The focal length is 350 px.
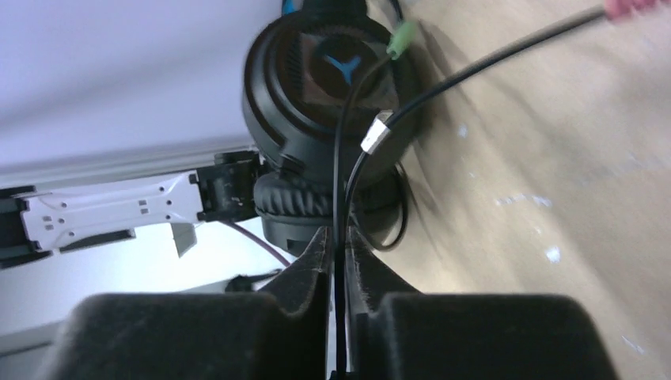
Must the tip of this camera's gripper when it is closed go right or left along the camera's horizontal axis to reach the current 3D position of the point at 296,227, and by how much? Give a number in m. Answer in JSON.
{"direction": "left", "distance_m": 0.026}

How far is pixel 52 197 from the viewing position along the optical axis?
0.393 meters

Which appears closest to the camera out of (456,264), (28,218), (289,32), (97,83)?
(289,32)

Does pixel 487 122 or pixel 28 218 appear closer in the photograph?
pixel 487 122

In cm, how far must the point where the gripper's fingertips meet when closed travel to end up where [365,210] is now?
6.0

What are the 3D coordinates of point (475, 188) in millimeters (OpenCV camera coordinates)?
(67, -3, 173)

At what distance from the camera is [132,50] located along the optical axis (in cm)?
55.5

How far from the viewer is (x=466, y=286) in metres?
0.196

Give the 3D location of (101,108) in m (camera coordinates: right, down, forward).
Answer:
(-0.442, -0.160, 0.625)

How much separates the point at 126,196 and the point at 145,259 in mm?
2032

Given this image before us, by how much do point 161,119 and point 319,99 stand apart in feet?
2.127

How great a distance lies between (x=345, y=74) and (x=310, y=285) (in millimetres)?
114

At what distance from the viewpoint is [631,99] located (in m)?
0.100

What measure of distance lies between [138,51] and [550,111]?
63.3cm

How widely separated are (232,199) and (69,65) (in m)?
0.390

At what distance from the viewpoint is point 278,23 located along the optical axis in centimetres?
17.2

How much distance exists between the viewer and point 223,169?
41.8cm

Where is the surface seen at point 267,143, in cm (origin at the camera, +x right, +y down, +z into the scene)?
(-3.6, -2.5, 16.8)

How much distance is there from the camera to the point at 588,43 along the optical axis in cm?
10.8

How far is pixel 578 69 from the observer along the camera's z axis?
0.113 meters

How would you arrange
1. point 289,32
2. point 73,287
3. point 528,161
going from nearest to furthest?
point 528,161 < point 289,32 < point 73,287

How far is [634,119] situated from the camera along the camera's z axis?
100 millimetres

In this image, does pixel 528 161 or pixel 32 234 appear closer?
pixel 528 161

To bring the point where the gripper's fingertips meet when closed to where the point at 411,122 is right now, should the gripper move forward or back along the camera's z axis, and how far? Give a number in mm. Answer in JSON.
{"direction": "forward", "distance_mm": 29}

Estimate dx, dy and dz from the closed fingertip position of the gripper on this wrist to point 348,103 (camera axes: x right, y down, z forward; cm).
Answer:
(0.5, -5.7, 0.7)

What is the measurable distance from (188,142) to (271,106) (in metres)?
0.688

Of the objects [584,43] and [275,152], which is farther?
[275,152]
